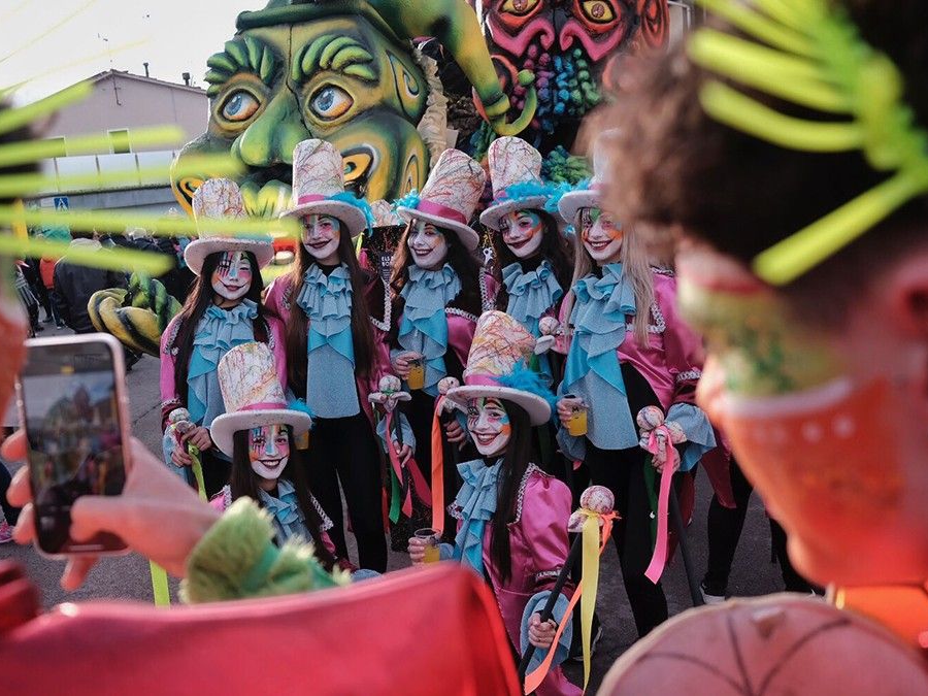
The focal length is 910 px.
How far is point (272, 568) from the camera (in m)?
1.220
